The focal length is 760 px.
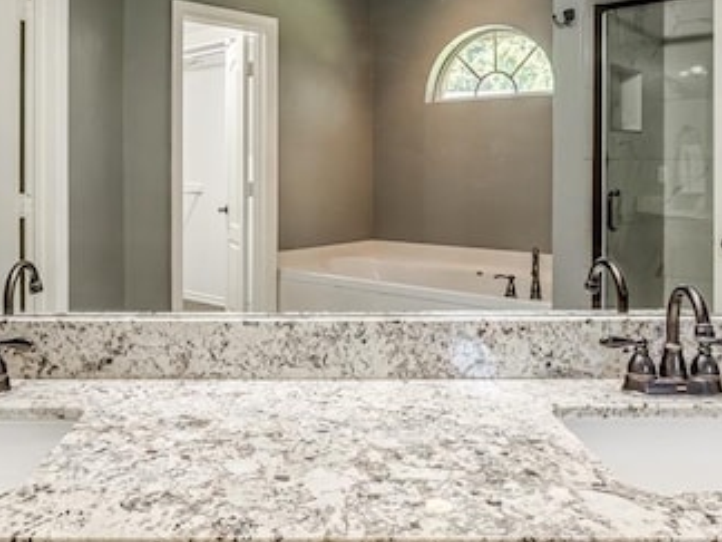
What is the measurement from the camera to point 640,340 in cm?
141

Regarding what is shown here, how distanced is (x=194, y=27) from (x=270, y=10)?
0.54 feet

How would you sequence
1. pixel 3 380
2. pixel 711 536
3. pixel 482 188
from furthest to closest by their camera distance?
1. pixel 482 188
2. pixel 3 380
3. pixel 711 536

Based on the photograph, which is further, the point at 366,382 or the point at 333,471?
the point at 366,382

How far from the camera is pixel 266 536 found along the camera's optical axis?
0.83 m

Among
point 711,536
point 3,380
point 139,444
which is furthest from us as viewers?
point 3,380

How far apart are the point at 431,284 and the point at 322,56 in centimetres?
53

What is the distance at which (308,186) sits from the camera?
160 cm

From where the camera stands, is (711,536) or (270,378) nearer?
(711,536)

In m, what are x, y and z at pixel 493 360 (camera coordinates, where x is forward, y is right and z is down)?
(1.49, 0.25, 0.16)

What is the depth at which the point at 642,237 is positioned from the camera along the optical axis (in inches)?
61.2

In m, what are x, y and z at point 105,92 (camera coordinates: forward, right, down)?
(1.55, -0.54, -0.38)

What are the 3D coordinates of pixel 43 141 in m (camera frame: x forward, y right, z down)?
(1.52, -0.65, -0.27)

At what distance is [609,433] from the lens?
4.35 ft

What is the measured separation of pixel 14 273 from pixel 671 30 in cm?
138

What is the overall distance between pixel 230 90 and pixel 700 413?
107cm

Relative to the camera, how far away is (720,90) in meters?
1.52

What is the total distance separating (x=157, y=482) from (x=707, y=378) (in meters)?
0.95

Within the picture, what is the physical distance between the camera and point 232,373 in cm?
147

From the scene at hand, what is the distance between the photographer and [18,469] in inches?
49.1

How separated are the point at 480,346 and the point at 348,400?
31cm

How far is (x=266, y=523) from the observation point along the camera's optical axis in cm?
85
